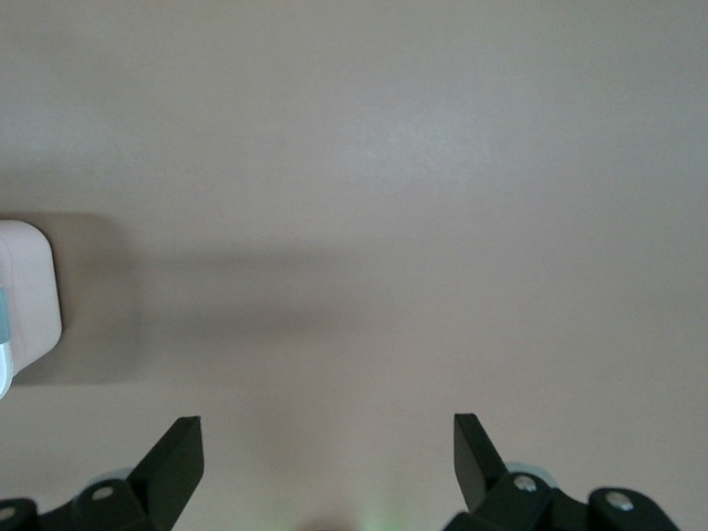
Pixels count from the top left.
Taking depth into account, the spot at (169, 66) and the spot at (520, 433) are 733 millimetres apart.
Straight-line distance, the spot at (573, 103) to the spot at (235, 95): 456 millimetres.
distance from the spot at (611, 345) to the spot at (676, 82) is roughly 375 millimetres
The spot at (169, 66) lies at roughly 562 millimetres from the camera.
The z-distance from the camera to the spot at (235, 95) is 570 millimetres.
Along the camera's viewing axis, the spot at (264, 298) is 621 millimetres out.
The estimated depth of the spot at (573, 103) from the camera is 574 millimetres.
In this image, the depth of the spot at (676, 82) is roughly 569 millimetres.
